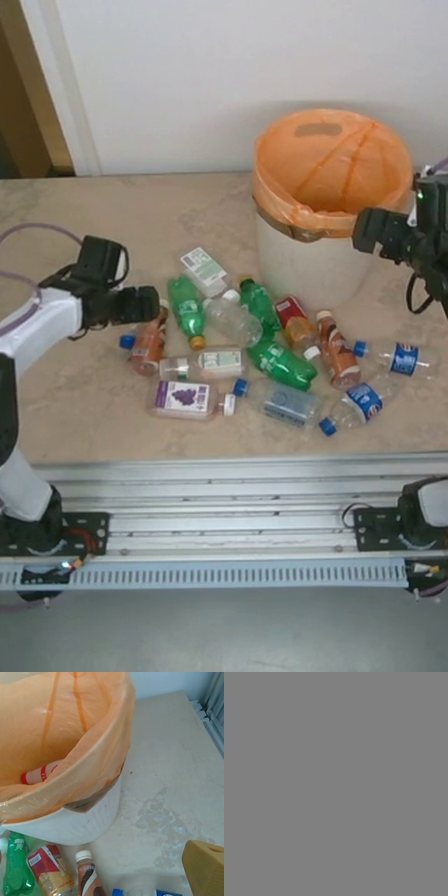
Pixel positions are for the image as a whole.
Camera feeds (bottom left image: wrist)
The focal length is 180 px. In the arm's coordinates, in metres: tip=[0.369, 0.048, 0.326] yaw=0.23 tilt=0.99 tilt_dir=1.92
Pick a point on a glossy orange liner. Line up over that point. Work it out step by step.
Glossy orange liner: at (12, 728)
Spot straight below the gripper: (120, 876)
Error right in the image ≈ -0.181 m
Error up in the image ≈ 0.249 m
Image right, in the arm's axes = (cos(yaw), sin(yaw)) = (cos(0.23), sin(0.23)) = (0.974, 0.228)
Image up, in the arm's axes = (-sin(yaw), cos(yaw)) = (-0.228, 0.974)
Move = error right * image right + error up * image up = -0.181 * (0.974, 0.228) + 0.249 * (-0.228, 0.974) = (-0.233, 0.201) m
Goal = tip + move = (0.369, 0.048) + (-0.233, 0.201) = (0.136, 0.249) m
Length of the move = sqrt((-0.233)^2 + 0.201^2) = 0.308 m
Lined up already (within 0.02 m)? 0.308 >= 0.02, so no
